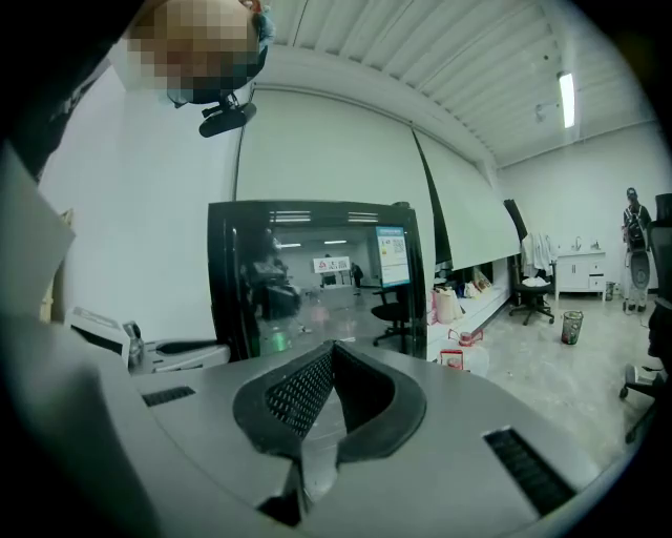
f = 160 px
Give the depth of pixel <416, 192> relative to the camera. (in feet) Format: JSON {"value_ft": 4.5}
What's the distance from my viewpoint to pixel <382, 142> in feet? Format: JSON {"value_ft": 4.2}
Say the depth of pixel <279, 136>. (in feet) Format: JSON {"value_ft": 3.1}
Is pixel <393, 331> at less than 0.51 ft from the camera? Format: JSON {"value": false}
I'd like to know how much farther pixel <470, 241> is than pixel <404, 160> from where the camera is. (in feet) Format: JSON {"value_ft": 1.0}
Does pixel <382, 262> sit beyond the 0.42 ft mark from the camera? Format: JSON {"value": true}
